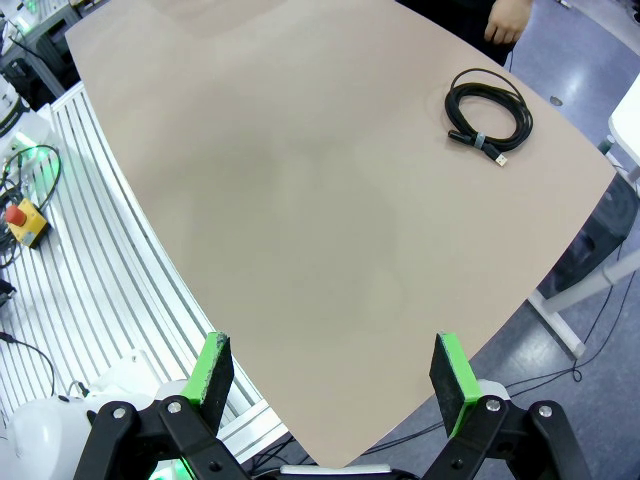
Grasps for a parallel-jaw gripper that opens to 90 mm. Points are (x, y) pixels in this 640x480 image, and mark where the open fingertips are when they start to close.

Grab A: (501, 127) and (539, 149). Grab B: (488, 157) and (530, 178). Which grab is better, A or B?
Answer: A

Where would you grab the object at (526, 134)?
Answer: [[508, 116], [529, 156]]

